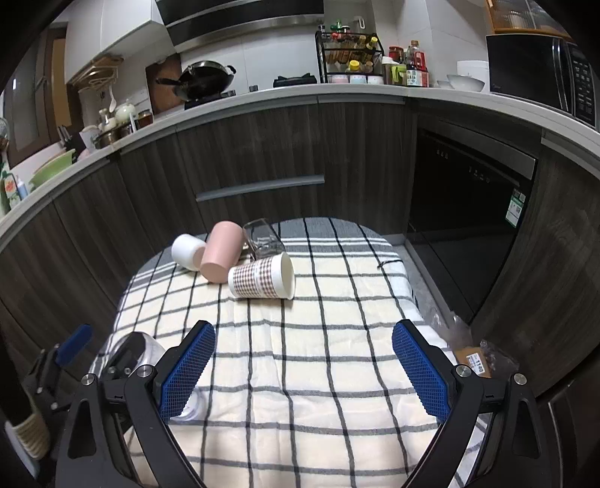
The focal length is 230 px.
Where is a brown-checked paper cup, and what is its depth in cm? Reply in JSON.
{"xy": [269, 277], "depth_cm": 32.9}
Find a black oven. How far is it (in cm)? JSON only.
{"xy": [471, 189], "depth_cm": 52.8}
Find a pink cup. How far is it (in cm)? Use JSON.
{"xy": [225, 241], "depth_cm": 41.0}
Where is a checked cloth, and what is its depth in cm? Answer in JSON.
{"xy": [307, 395], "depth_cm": 24.1}
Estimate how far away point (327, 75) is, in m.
0.91
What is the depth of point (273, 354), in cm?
29.2
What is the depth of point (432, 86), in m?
0.70
